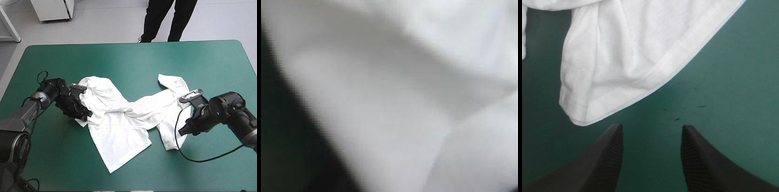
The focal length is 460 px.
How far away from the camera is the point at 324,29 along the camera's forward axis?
105mm

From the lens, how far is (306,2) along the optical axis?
0.338 ft

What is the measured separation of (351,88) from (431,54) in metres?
0.020

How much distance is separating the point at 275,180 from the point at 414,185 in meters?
0.033

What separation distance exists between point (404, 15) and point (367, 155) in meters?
0.034

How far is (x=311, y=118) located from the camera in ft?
0.376

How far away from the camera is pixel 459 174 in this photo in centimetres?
11.3

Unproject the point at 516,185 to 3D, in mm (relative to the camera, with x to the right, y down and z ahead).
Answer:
(28, 20, 102)

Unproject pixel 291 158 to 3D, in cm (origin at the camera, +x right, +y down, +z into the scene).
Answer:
(-2.4, 1.5, 11.9)

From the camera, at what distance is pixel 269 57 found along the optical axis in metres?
0.109

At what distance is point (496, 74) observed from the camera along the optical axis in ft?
0.358

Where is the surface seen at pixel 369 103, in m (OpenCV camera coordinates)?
(-0.004, 0.002, 0.108)

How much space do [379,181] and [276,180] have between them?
0.024 meters

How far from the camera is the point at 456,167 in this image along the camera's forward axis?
0.369 feet

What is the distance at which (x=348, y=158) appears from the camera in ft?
0.339

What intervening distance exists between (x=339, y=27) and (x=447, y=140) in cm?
3.7

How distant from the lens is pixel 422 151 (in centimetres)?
11.2
